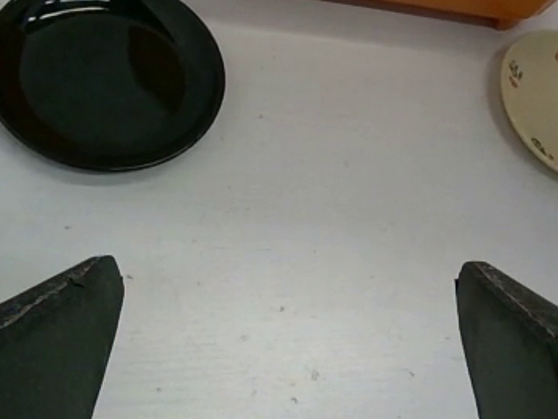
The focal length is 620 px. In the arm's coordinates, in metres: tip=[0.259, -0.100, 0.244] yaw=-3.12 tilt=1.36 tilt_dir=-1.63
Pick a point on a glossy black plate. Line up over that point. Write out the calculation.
Glossy black plate: pixel (104, 73)
Going straight down, the gripper lands at: (163, 407)
Error right in the picture ≈ -0.062 m
Error up in the picture ≈ 0.205 m
Picture right, in the arm's axes = (cos(yaw), sin(yaw)) = (cos(-3.12), sin(-3.12)) = (-1.000, -0.022)
Picture up, in the arm's axes = (-sin(yaw), cos(yaw)) = (0.022, -1.000)
Move = error right · picture right + error up · picture up = -0.062 · (-1.000, -0.022) + 0.205 · (0.022, -1.000) = (0.067, -0.204) m
Target = tip + move = (0.259, -0.100) + (0.067, -0.204) = (0.326, -0.304) m
Length of the move = √(0.067² + (-0.204)²) = 0.215 m
Lined up to begin with (within 0.02 m)? 0.215 ≥ 0.02, so no
